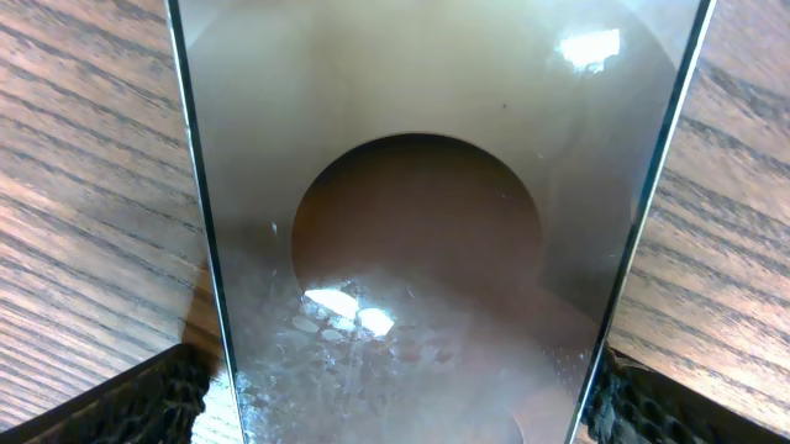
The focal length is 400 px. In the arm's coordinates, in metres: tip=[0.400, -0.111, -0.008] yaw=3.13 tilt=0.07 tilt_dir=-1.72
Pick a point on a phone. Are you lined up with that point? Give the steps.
Phone: at (428, 136)
Where the gripper would land: (392, 364)
Error right in the image ≈ 0.006 m
Error up in the image ≈ 0.054 m
Image right, in the arm's axes = (cos(yaw), sin(yaw)) = (cos(3.13), sin(3.13)) = (-1.000, 0.012)
Image up, in the arm's axes = (-sin(yaw), cos(yaw)) = (-0.012, -1.000)
Move = error right × image right + error up × image up = 0.006 × (-1.000, 0.012) + 0.054 × (-0.012, -1.000) = (-0.007, -0.054) m
Target = tip + move = (0.400, -0.111) + (-0.007, -0.054) = (0.393, -0.165) m
Length of the move = √((-0.007)² + (-0.054)²) = 0.054 m
Lined up (within 0.02 m)? 0.054 ≥ 0.02, so no
